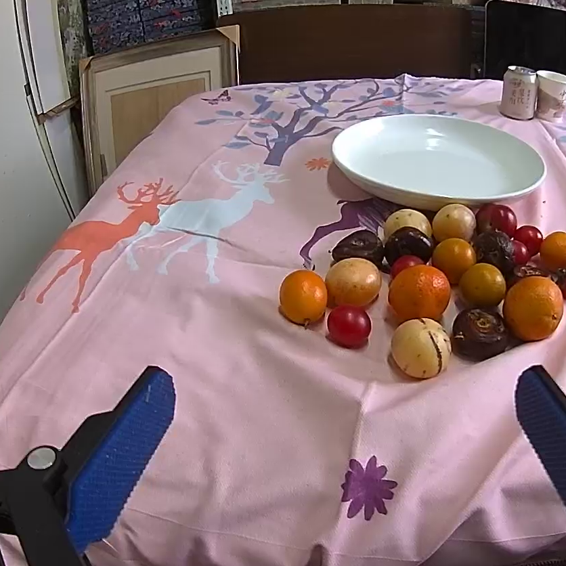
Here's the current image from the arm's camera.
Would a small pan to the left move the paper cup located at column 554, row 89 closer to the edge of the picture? Yes
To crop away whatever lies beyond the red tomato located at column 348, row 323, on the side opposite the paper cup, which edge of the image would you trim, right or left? Left
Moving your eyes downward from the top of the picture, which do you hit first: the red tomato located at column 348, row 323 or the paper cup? The paper cup
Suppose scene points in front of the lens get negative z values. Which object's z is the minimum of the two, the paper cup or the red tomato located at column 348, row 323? The paper cup
